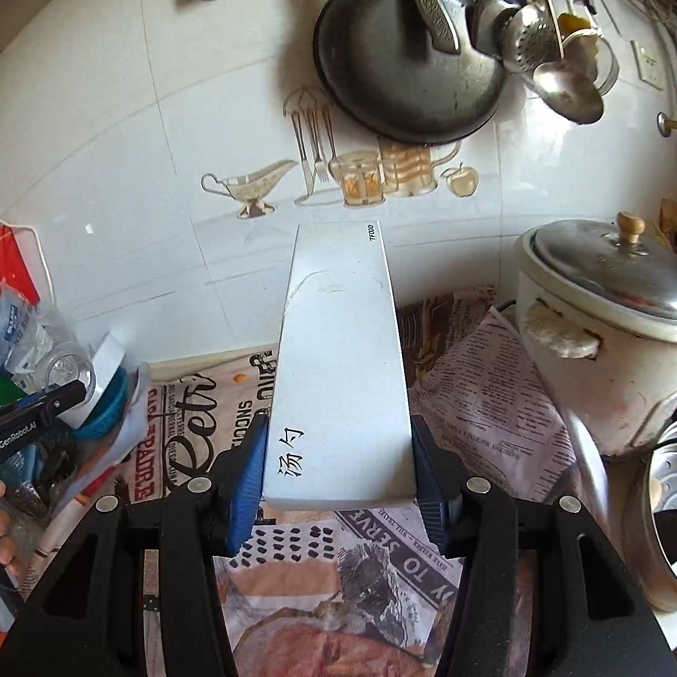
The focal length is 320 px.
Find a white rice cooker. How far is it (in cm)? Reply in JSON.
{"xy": [591, 332], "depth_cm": 19.4}
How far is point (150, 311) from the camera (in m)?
0.471
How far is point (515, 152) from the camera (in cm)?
32.8
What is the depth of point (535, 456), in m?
0.243
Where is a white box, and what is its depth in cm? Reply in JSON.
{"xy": [339, 431], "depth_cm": 10.6}
